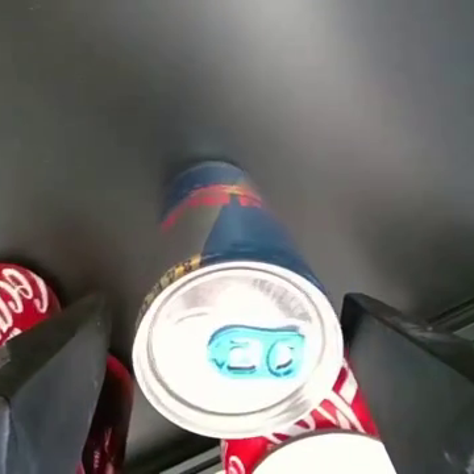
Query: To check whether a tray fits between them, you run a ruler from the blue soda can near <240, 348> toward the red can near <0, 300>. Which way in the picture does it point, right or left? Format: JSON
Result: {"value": "left"}
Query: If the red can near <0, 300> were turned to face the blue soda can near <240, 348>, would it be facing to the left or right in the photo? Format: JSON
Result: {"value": "right"}
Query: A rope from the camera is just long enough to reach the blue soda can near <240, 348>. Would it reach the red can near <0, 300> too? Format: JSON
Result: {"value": "no"}
